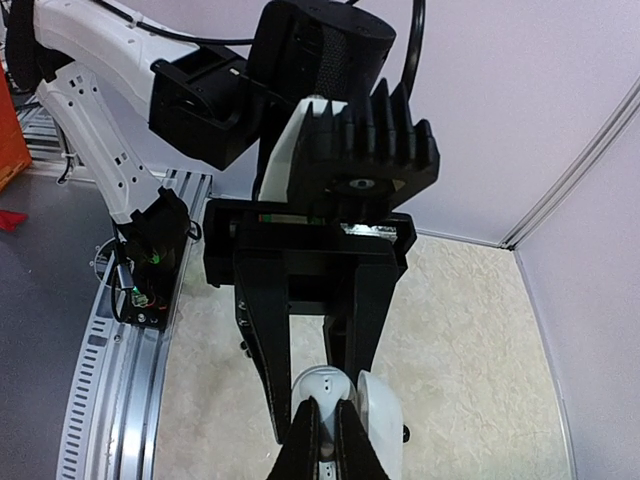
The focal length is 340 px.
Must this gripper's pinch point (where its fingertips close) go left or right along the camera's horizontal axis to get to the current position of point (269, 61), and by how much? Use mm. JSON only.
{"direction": "left", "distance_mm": 30}

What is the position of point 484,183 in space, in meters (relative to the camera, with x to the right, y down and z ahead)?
(0.336, -0.114, 0.644)

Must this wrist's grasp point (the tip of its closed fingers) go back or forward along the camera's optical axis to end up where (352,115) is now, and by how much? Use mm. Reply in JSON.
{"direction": "back", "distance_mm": 19}

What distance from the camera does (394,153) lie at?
2.90 inches

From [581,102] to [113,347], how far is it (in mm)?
873

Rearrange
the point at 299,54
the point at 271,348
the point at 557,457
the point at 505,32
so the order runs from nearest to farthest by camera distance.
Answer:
the point at 271,348 → the point at 299,54 → the point at 505,32 → the point at 557,457

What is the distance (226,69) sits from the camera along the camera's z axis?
0.220 m

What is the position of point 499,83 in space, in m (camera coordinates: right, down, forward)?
(0.293, -0.255, 0.469)

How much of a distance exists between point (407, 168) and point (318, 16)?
11.5 cm

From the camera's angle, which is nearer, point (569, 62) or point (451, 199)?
point (569, 62)

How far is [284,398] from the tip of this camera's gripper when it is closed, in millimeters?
34

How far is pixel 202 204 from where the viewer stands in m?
0.585

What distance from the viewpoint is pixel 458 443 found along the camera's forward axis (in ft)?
1.419

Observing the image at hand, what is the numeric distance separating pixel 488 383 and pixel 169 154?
71.6cm

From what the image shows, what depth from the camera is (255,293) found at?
0.429 ft

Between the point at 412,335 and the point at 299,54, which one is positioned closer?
the point at 299,54

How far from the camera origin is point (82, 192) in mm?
520

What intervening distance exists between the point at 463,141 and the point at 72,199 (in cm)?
72.0

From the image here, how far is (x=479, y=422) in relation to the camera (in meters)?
0.462

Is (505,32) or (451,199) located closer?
(505,32)

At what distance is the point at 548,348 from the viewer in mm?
597

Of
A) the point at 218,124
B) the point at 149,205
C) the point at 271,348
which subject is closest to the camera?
the point at 271,348

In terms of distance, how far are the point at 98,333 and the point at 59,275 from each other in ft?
0.409

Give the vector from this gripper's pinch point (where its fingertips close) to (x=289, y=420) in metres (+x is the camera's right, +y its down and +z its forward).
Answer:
(-0.014, 0.018, 0.027)

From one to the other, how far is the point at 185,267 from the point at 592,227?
2.537 feet

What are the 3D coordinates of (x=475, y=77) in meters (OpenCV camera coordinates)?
(0.246, -0.257, 0.466)

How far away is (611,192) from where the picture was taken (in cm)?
50.7
